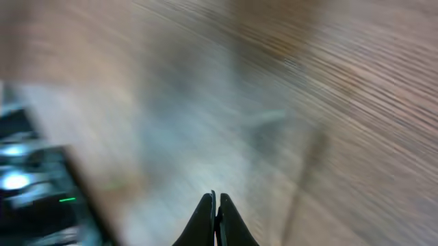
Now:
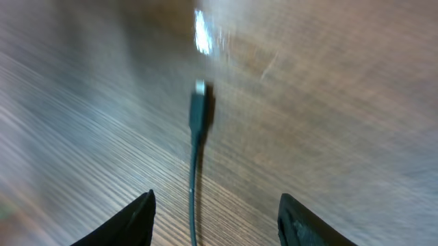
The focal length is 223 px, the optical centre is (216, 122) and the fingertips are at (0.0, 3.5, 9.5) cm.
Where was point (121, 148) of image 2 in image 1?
[215, 147]
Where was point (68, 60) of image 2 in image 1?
[183, 73]
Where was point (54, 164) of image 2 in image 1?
[158, 153]
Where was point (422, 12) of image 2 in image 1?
out of view
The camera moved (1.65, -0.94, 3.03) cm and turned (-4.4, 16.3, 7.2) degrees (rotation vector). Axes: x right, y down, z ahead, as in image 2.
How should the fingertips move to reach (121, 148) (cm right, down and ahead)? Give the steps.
Match in image 1: (215, 147)
Lens distortion: small
With the camera's turn undone = (215, 147) rotated by (4.4, -16.3, -7.2) degrees = (152, 134)
Parallax in x = 152 - 121 = 31 px
Pixels from centre = 152 - 216 = -64 px
Depth = (focal length · move right - pixels from centre · move ahead) / parallax = (223 · 1.65 - (-64) · 3.03) / 31 = (367.95 - (-193.92)) / 31 = 561.87 / 31 = 18.1 cm
Right of the camera = (x - centre x) · depth / focal length = (121 - 216) · 18.1 / 223 = -7.7 cm
Down from the camera = (y - centre y) · depth / focal length = (148 - 122) · 18.1 / 223 = 2.1 cm
From the fingertips = (right, down, depth) - fingertips = (-7.7, 2.1, 18.1) - (0.0, 3.5, 9.5) = (-7.7, -1.4, 8.6) cm
Between the fingers? no
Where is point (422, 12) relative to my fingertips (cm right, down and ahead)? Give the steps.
Match in image 1: out of view, so can't triangulate
Depth ≈ 10.2 cm
Right of the camera = (x - centre x) · depth / focal length = (422 - 216) · 10.2 / 223 = 9.4 cm
Down from the camera = (y - centre y) · depth / focal length = (12 - 122) · 10.2 / 223 = -5.0 cm
From the fingertips = (right, down, depth) - fingertips = (9.4, -5.0, 10.2) - (0.0, 3.5, 9.5) = (9.4, -8.5, 0.7) cm
Between the fingers? no
